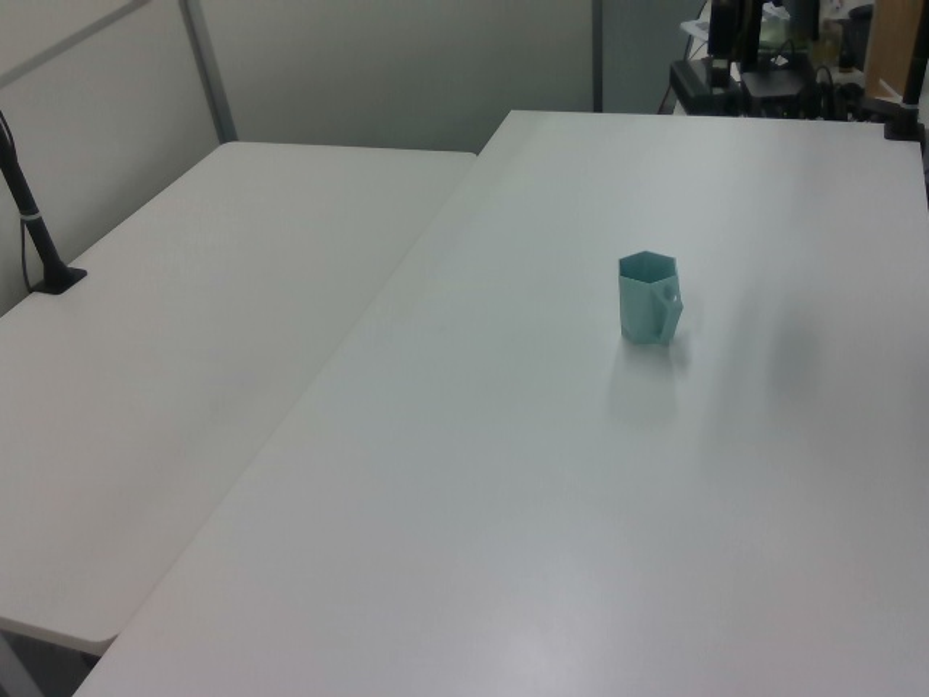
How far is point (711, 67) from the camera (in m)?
1.035
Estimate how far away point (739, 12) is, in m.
1.009
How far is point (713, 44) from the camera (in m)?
1.016
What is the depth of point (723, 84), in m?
1.040
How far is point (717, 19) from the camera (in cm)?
98.5
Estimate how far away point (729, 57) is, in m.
1.020
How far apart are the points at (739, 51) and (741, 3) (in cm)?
9.9
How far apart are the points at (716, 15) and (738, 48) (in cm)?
13.4
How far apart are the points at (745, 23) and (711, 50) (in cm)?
11.5
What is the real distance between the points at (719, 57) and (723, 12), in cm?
5.5
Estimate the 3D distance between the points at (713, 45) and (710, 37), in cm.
1.1
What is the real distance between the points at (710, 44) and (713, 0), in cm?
4.6
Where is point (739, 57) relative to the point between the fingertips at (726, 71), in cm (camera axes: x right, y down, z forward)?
2.4, -2.6, 2.6
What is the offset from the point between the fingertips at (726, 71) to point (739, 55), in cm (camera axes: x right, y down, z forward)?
2.4, -2.8, 2.5
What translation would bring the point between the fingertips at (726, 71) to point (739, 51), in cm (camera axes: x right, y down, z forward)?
2.3, -3.2, 2.2
